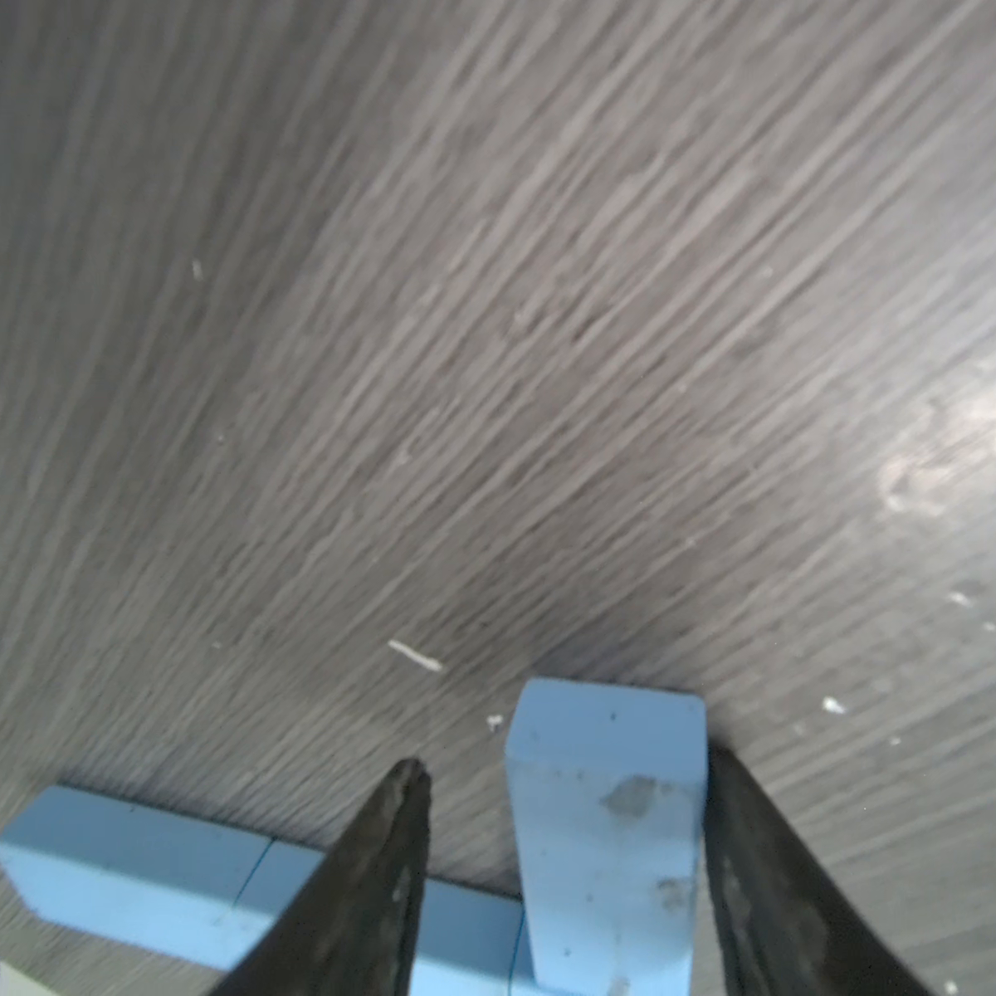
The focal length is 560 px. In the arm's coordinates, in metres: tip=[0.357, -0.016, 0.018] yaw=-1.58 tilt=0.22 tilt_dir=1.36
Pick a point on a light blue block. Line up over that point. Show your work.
Light blue block: at (607, 828)
Spot straight below the gripper: (556, 794)
Error right in the image ≈ 0.009 m
Error up in the image ≈ 0.007 m (measured in the arm's xy plane; from this camera angle, the point appears below the landing spot)
Image right, in the arm's axes = (cos(yaw), sin(yaw)) = (cos(-1.58), sin(-1.58)) = (-0.009, -1.000)
Image up, in the arm's axes = (-sin(yaw), cos(yaw)) = (1.000, -0.009)
Move = error right × image right + error up × image up = 0.009 × (-0.009, -1.000) + 0.007 × (1.000, -0.009) = (0.007, -0.009) m
New position = tip + move = (0.357, -0.016) + (0.007, -0.009) = (0.364, -0.025) m
Distance to move = √(0.007² + (-0.009)²) = 0.011 m
Lined up before the move (within 0.02 m)? 0.011 < 0.02, so yes
